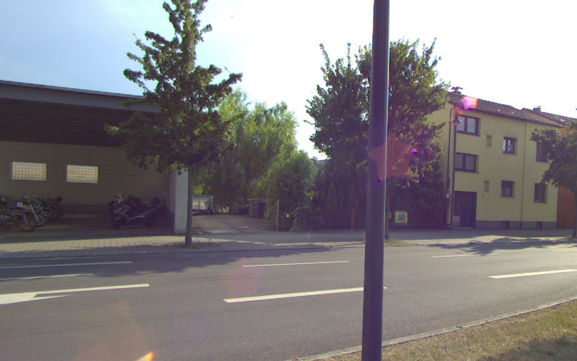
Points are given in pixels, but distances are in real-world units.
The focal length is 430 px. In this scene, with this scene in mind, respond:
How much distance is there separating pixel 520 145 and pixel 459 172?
6091mm

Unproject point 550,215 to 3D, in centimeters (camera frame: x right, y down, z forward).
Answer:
(1873, 237, 2864)

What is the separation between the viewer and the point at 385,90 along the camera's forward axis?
103 inches

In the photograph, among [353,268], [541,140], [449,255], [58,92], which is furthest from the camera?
[541,140]

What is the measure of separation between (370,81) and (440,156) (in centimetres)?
2402

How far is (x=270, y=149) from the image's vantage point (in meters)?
28.8

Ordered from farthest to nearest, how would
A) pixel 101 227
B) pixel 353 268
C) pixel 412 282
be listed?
pixel 101 227, pixel 353 268, pixel 412 282

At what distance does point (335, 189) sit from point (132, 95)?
1308 centimetres

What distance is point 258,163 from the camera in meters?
28.9

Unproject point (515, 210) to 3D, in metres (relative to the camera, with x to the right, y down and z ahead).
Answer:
(15.25, 1.94, 27.12)

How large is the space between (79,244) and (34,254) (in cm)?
183

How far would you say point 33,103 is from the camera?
19.8 m

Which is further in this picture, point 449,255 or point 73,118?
point 73,118

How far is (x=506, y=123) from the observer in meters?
26.7

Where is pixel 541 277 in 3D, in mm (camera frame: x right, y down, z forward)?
(5367, 1966, 8433)

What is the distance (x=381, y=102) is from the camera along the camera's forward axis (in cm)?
267

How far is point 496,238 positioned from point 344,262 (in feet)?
38.4

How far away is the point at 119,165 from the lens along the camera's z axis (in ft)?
115

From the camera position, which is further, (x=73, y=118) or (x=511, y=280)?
(x=73, y=118)

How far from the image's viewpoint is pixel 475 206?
2545 centimetres

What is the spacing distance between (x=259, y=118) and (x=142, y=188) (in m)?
11.8

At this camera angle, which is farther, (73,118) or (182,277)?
(73,118)

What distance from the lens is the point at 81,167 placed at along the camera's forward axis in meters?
34.5
